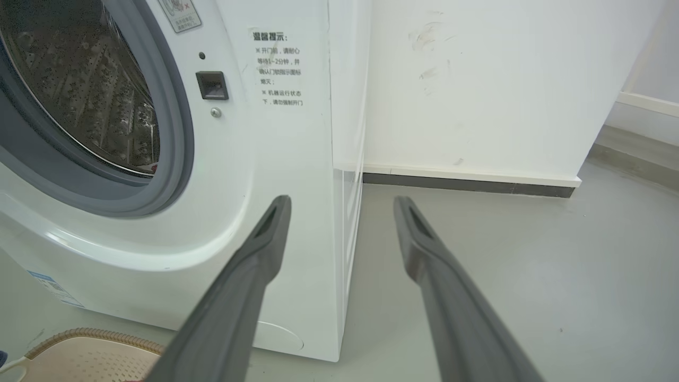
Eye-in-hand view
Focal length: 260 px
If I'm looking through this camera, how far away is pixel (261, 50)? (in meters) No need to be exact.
Approx. 0.17 meters
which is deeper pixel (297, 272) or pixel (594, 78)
Pixel (594, 78)
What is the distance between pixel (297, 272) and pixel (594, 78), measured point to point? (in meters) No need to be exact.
Approx. 0.86 meters
